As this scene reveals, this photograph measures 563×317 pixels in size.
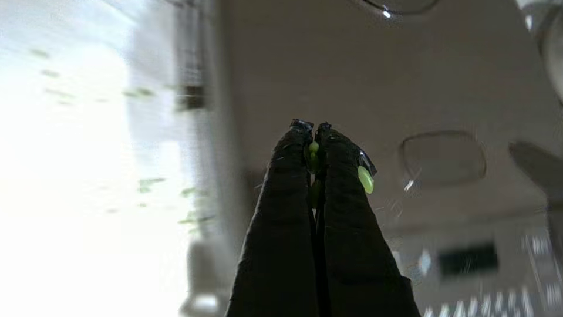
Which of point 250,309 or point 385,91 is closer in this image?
point 250,309

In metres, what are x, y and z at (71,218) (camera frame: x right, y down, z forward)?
(-0.207, 0.058, 0.366)

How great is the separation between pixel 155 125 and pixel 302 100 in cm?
22.7

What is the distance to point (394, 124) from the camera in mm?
274

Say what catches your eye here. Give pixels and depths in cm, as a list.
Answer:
- white counter (12, 218): 35.1 cm

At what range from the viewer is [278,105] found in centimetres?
25.9

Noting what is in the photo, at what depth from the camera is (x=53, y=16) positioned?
0.46 metres

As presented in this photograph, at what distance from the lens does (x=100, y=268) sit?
1.159ft

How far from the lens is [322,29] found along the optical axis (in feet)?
0.96

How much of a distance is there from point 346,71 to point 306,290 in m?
0.23

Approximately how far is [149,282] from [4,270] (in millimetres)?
126

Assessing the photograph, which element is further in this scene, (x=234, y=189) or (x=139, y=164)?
(x=139, y=164)

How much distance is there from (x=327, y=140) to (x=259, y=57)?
15.5 centimetres

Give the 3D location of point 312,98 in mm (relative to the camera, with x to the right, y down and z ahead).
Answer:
(21, -42, 270)

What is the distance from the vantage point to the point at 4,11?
442mm

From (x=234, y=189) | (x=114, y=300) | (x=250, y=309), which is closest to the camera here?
(x=250, y=309)

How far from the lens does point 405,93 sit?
0.29 m

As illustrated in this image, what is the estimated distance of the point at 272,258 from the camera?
3.32 inches
